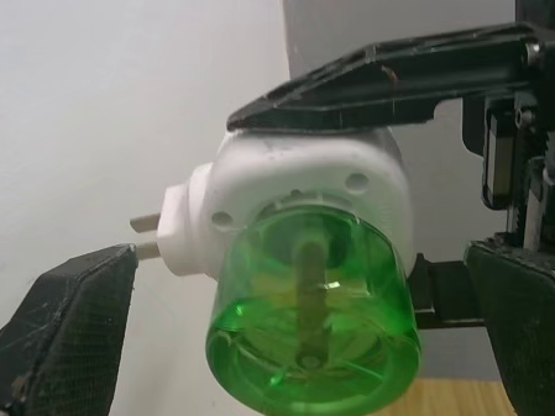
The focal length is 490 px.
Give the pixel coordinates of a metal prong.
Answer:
(146, 221)

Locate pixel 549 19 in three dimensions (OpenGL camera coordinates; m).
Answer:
(0.079, 0.055, -0.144)

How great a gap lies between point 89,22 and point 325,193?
0.525 ft

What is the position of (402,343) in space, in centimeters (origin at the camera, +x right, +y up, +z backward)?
(2.3, -2.5, -9.1)

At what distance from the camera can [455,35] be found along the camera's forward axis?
109mm

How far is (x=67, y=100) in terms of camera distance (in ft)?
0.642

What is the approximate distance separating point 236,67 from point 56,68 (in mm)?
223

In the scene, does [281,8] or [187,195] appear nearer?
[187,195]

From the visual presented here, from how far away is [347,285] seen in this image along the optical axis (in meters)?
0.092

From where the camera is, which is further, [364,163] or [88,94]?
[88,94]

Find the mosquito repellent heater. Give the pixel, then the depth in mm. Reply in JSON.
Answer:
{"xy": [302, 188], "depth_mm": 106}

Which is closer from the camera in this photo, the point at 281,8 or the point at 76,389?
the point at 76,389

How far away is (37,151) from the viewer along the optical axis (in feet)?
0.587

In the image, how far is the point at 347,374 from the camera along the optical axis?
0.311ft

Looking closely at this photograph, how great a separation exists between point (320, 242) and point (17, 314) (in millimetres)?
55

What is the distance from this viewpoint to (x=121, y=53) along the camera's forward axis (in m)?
0.235

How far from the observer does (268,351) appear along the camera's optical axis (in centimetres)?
9.4

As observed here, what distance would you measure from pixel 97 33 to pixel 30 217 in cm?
9.2

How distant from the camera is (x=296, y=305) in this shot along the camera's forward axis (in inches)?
3.58
